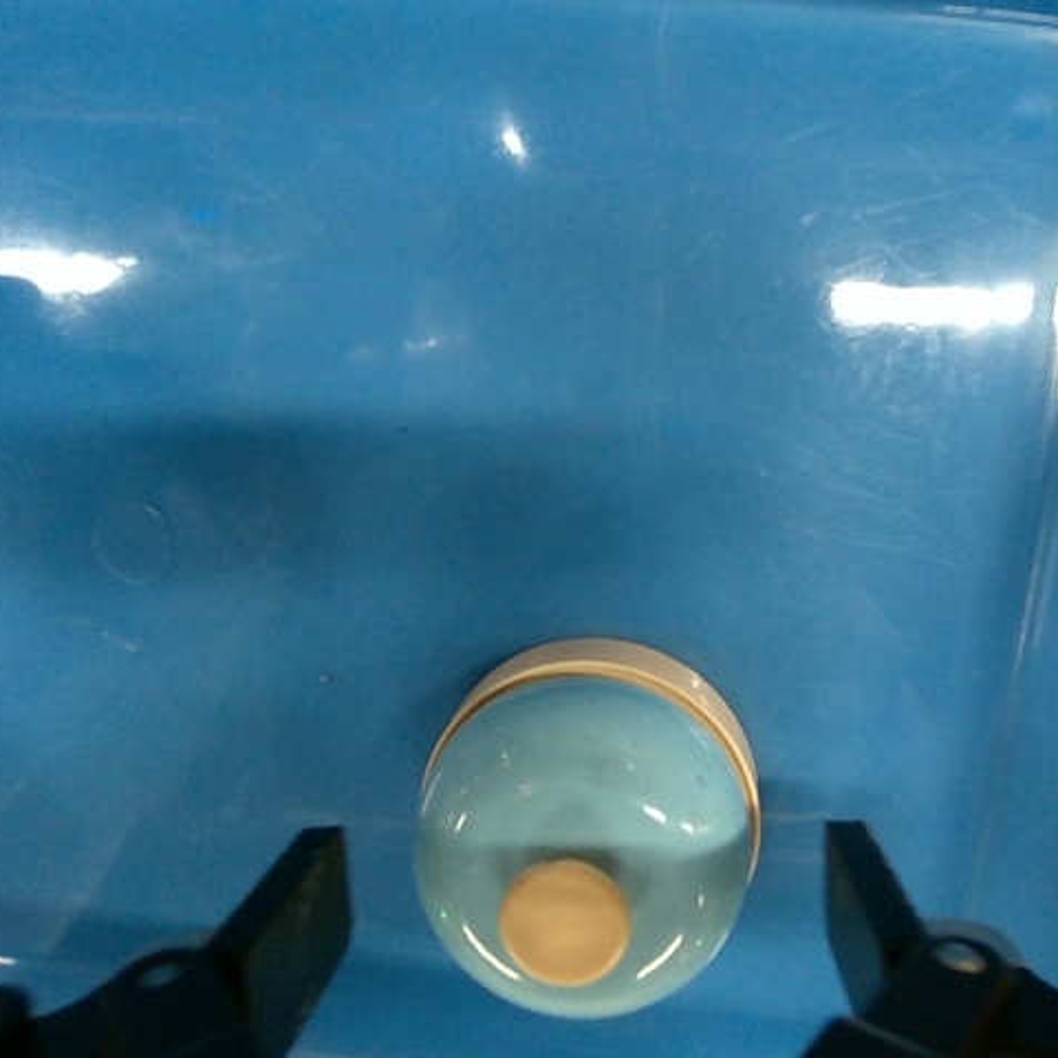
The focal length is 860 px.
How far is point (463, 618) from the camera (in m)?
0.166
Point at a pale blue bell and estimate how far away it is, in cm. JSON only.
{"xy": [587, 827], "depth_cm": 13.1}
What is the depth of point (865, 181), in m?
0.148
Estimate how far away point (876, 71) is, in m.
0.145
